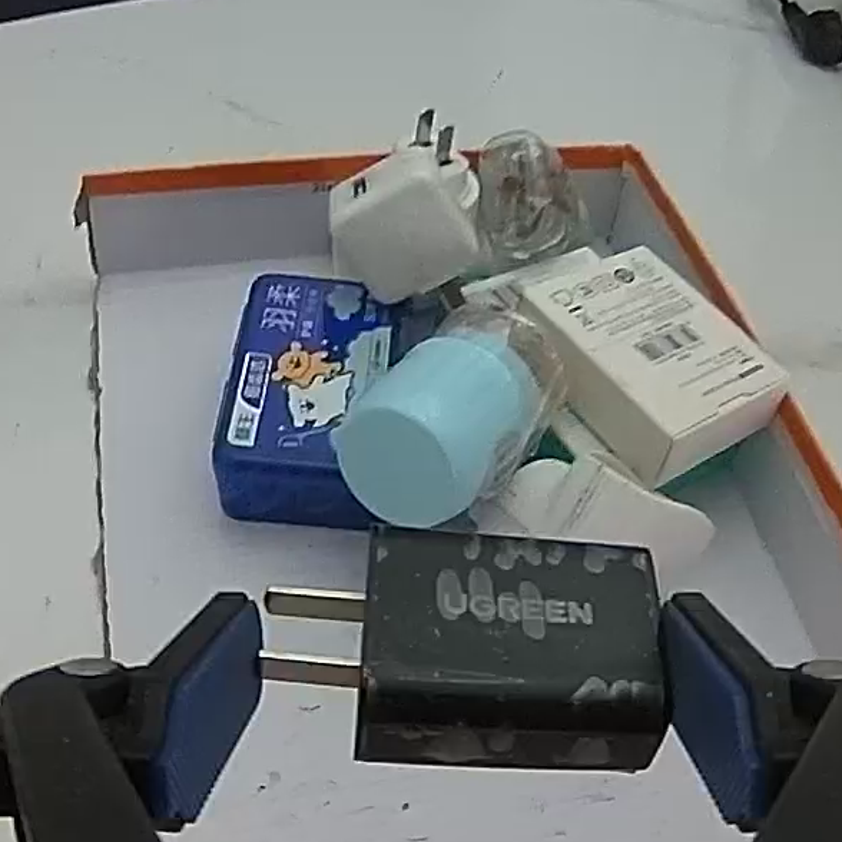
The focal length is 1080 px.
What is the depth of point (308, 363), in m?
0.35
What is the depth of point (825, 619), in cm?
32.7
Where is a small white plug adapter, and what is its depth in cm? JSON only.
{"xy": [404, 221], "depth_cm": 34.9}
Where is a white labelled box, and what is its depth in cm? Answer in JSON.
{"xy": [655, 357], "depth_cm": 33.6}
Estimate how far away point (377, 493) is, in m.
0.30
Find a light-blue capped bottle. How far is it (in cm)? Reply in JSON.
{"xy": [426, 437], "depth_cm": 28.5}
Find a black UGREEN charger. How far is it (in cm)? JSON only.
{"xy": [511, 645], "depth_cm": 14.3}
